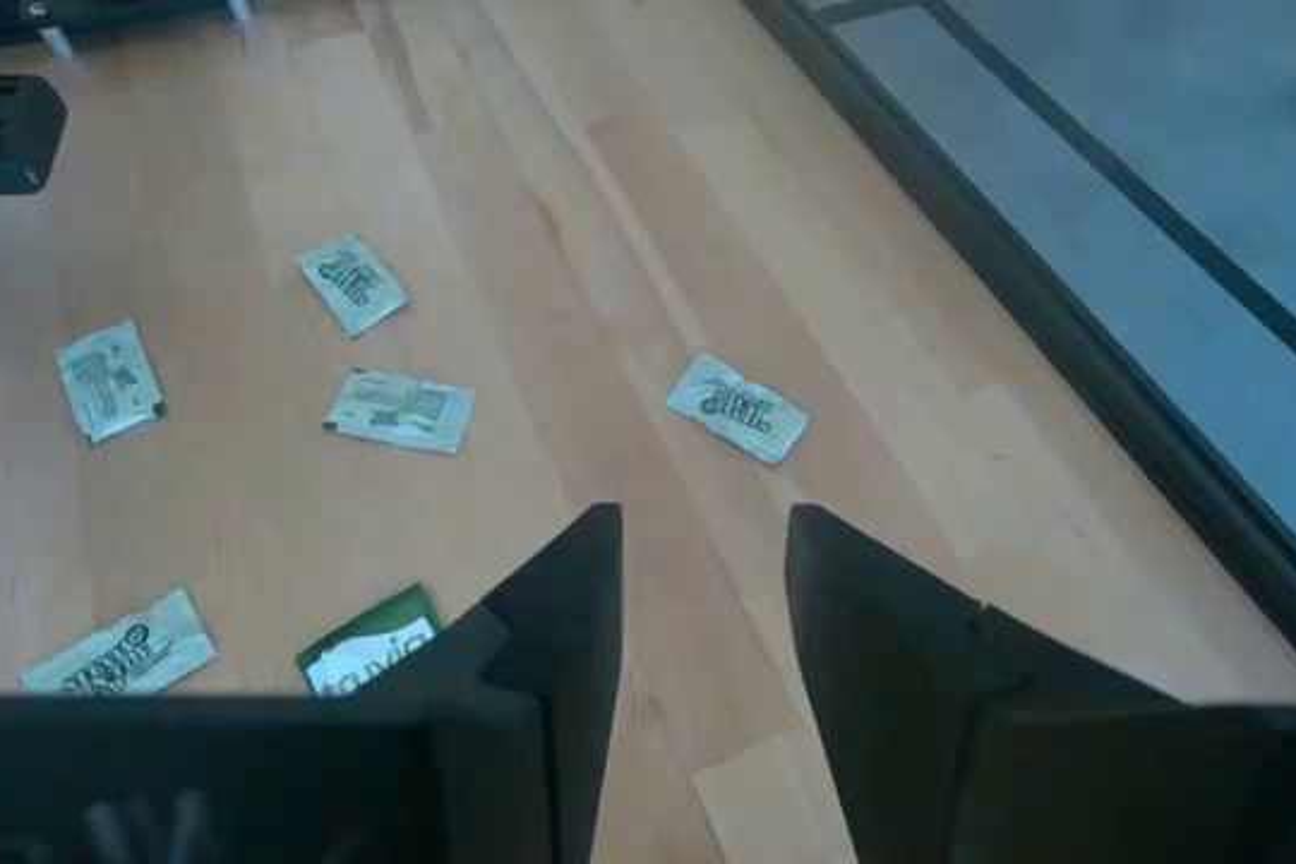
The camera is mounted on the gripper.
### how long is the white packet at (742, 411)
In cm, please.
5.8 centimetres

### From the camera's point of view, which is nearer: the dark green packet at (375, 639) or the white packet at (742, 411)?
the dark green packet

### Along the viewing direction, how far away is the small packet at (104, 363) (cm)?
36.0 centimetres

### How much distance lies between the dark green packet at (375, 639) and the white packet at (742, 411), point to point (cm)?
18.3 centimetres

